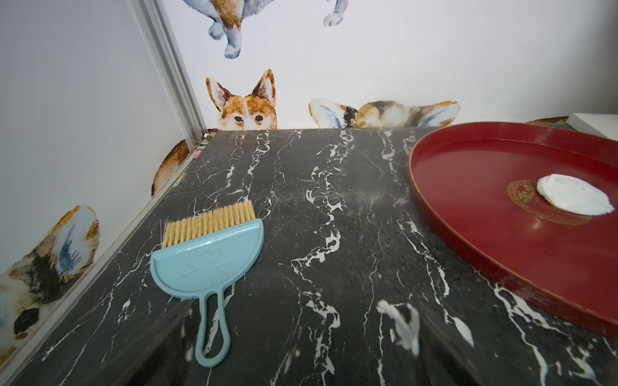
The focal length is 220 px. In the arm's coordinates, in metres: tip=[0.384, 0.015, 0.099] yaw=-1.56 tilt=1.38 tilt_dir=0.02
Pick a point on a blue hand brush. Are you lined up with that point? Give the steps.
Blue hand brush: pixel (207, 257)
Going straight down, the gripper lands at: (310, 374)
Offset right in the image ≈ -0.102 m
Offset up in the image ≈ 0.089 m
Image right, in the arm's axes = (cos(yaw), sin(yaw)) = (cos(-1.56), sin(-1.56)) = (0.011, -1.000)
Image up, in the arm's axes = (-sin(yaw), cos(yaw)) = (1.000, 0.011)
Move = offset right * image right + offset up * image up = -0.102 * (0.011, -1.000) + 0.089 * (1.000, 0.011) = (0.088, 0.103) m
Target = tip + move = (0.384, 0.015) + (0.088, 0.103) = (0.472, 0.118) m
Distance to move = sqrt(0.088^2 + 0.103^2) = 0.135 m
Lined up (within 0.02 m)? 0.135 >= 0.02, so no
